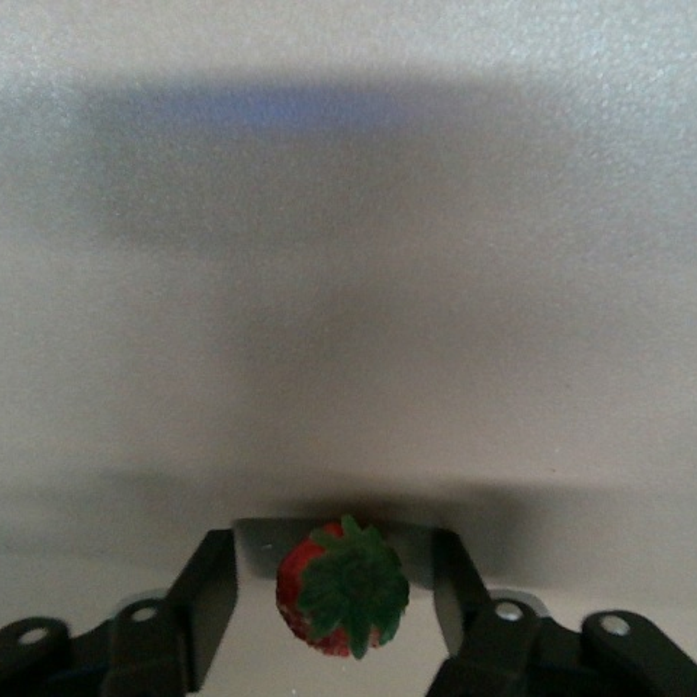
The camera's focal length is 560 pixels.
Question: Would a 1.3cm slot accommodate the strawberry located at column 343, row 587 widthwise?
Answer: No

